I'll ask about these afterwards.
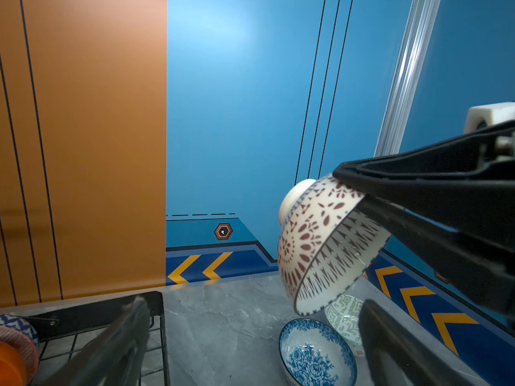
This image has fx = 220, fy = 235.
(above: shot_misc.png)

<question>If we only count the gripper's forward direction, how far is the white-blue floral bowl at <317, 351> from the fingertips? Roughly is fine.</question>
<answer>157 millimeters</answer>
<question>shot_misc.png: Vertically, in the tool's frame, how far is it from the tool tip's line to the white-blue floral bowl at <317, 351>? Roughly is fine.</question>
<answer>down: 318 millimeters</answer>
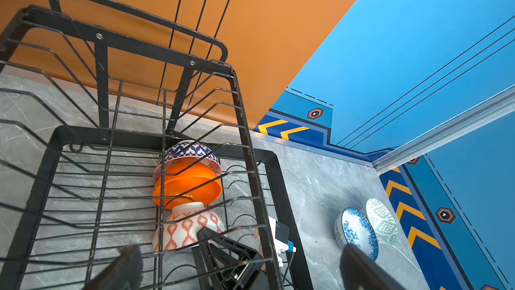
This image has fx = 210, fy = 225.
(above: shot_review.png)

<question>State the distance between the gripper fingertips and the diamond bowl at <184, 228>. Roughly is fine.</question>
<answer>204 millimeters</answer>
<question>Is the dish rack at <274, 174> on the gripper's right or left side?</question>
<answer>right</answer>
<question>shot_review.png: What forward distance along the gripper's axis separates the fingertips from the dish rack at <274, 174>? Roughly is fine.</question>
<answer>335 millimeters</answer>
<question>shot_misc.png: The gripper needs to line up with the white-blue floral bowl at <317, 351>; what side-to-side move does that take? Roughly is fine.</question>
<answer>right: 111 millimeters</answer>
